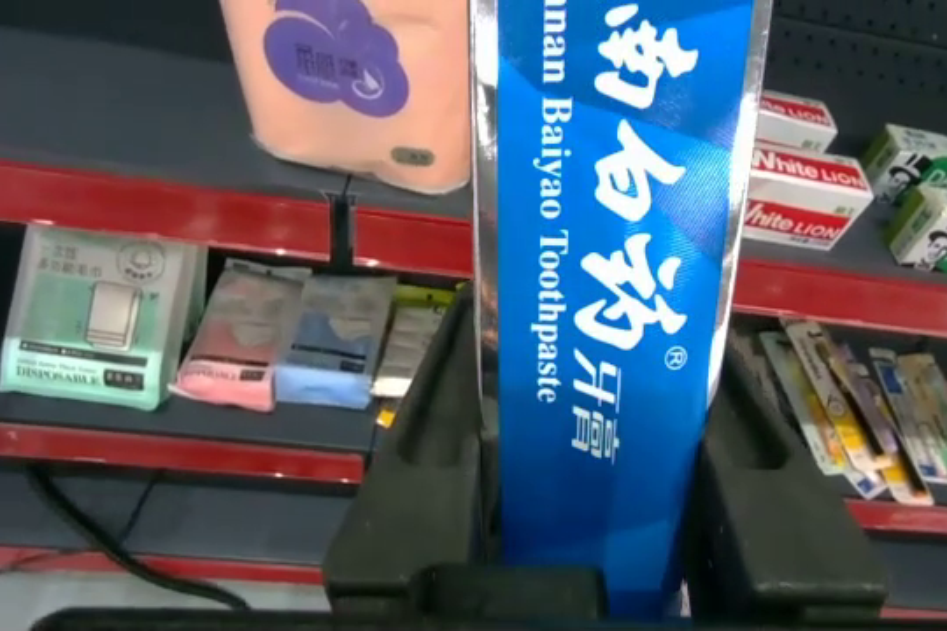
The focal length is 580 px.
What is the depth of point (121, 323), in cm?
68.9
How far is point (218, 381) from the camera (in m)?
0.71
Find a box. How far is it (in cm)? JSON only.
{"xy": [809, 186], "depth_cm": 38.1}
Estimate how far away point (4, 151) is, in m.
0.36
